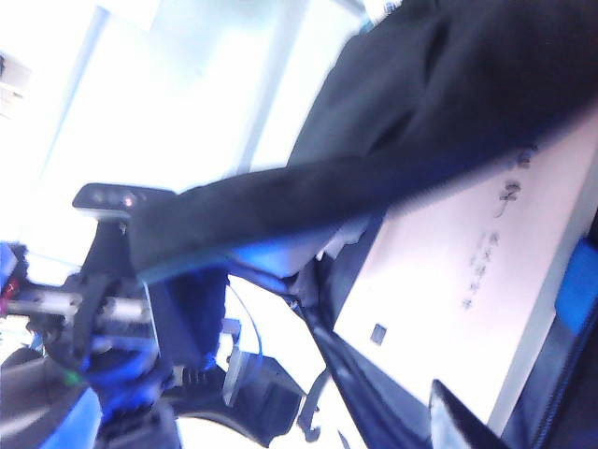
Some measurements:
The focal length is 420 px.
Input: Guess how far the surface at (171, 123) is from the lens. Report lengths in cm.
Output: About 64.6 cm.
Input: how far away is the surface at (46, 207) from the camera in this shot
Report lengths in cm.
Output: About 59.2 cm.
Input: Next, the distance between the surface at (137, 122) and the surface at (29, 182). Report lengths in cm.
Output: About 16.7 cm.
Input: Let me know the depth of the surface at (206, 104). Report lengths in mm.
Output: About 666 mm.
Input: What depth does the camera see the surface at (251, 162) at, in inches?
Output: About 27.6 in.
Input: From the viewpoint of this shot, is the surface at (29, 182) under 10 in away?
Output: No.
